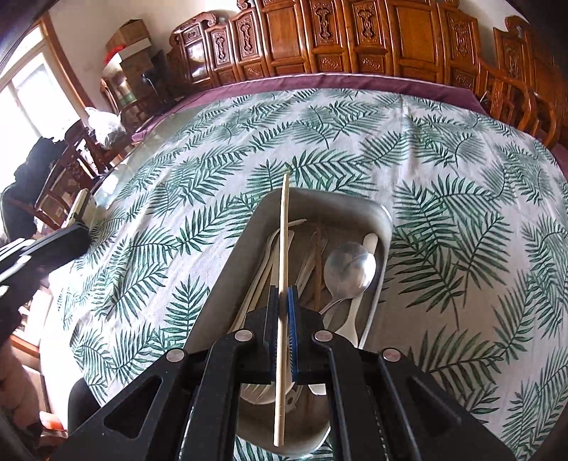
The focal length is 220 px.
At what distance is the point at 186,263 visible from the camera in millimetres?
260

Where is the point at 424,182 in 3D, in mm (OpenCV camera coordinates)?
(186, -75, 237)

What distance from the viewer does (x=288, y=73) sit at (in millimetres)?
993

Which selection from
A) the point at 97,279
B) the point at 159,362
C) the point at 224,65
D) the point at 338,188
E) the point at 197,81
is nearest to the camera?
the point at 159,362

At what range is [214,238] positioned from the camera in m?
0.27

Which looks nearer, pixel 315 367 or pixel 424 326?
pixel 315 367

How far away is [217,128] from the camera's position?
0.47m

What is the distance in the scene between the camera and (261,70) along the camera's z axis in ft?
3.38

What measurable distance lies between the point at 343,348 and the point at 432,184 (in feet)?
0.86

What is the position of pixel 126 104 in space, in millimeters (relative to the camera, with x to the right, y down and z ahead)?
(-1237, -1071, 1153)

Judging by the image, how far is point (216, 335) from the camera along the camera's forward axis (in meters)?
0.17

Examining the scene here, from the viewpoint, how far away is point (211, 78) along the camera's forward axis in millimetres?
1182

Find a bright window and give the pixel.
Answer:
(21, 92)

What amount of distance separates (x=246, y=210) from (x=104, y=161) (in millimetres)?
1608

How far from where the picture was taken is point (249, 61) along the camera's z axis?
1.00m

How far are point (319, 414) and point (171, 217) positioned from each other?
0.33 metres

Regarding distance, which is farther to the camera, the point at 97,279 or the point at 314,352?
the point at 97,279

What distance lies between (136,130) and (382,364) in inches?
69.55
